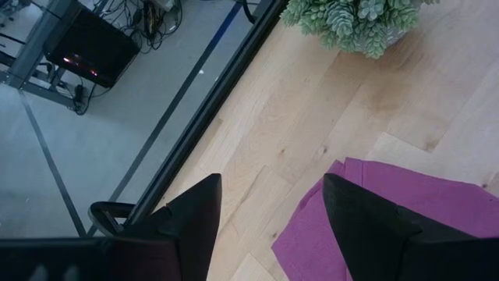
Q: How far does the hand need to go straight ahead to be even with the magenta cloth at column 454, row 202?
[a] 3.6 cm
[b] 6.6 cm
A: [b] 6.6 cm
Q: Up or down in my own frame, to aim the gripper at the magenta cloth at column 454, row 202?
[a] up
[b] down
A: [b] down
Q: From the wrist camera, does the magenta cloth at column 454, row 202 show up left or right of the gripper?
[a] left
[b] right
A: [b] right
